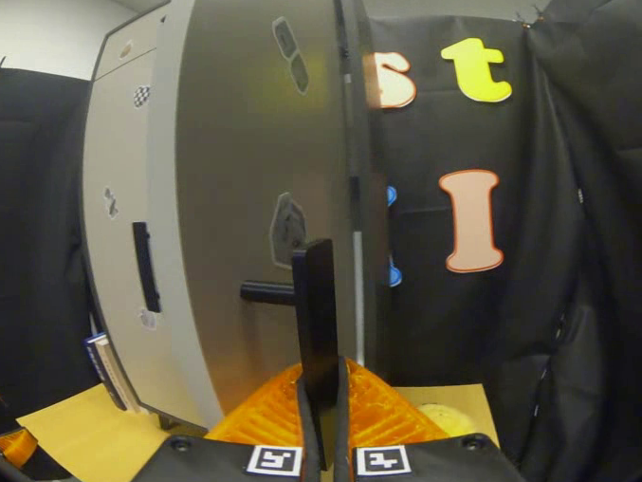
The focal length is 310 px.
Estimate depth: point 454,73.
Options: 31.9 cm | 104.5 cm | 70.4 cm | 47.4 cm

70.4 cm

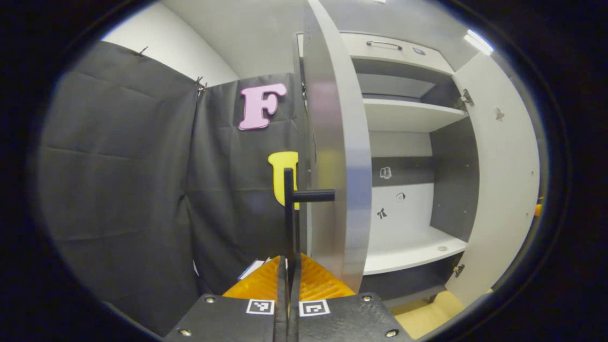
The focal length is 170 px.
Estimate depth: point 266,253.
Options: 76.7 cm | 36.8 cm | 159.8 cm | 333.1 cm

36.8 cm

